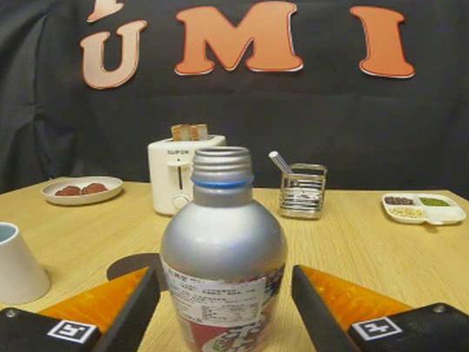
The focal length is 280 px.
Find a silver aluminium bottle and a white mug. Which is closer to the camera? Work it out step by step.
Silver aluminium bottle: at (223, 260), depth ~ 12.6 cm
White mug: at (2, 263), depth ~ 18.9 cm
Depths: 12.6 < 18.9
Closer to the camera: silver aluminium bottle
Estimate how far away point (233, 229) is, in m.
0.131
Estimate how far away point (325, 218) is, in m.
0.454
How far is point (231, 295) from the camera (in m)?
0.130
